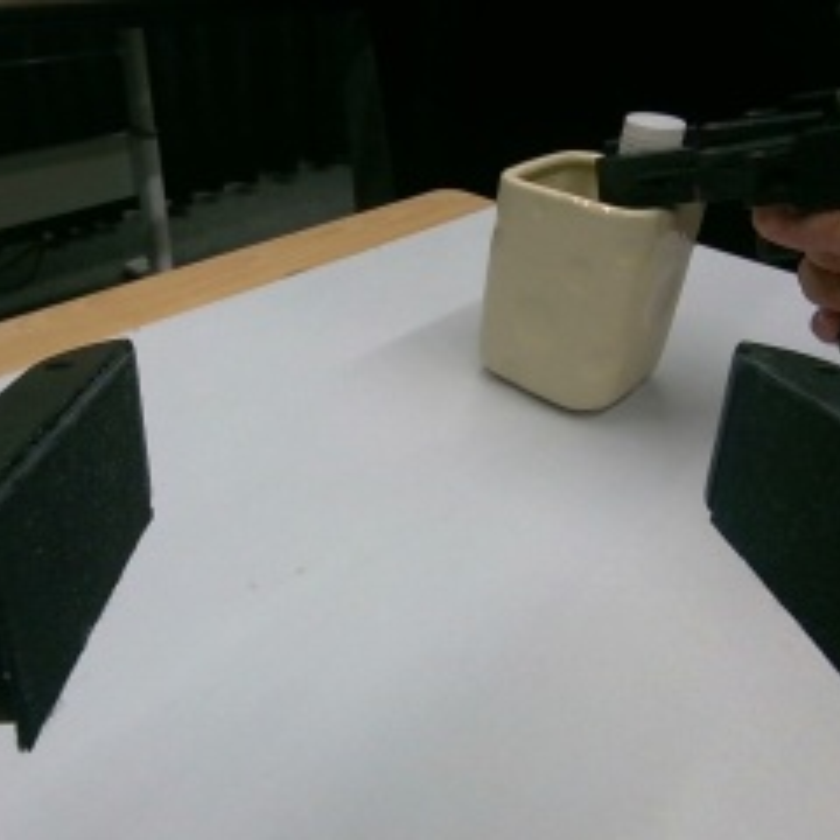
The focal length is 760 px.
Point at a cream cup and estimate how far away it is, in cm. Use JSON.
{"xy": [582, 278], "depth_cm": 34.4}
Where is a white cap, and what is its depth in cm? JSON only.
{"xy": [649, 127], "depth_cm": 33.8}
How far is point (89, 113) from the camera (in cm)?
202.7
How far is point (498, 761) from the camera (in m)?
0.230
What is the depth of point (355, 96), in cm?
152.9
